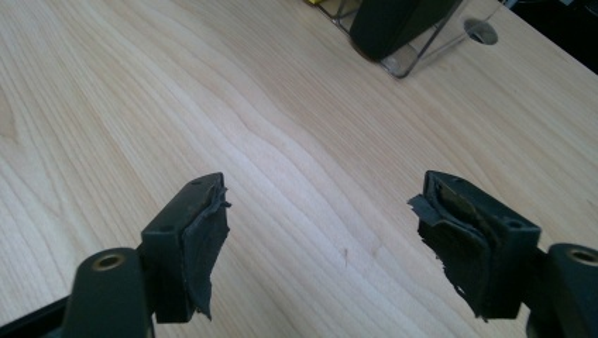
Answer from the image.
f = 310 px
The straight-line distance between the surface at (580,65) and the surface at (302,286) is 0.403 m.
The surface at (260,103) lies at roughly 0.206 m from the camera.
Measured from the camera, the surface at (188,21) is 0.226 m away.
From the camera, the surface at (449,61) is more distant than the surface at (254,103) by 0.079 m.
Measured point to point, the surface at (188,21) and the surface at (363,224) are 0.192 m apart.
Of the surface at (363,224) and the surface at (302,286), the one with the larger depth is the surface at (363,224).
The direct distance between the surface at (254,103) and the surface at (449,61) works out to 0.195 m.
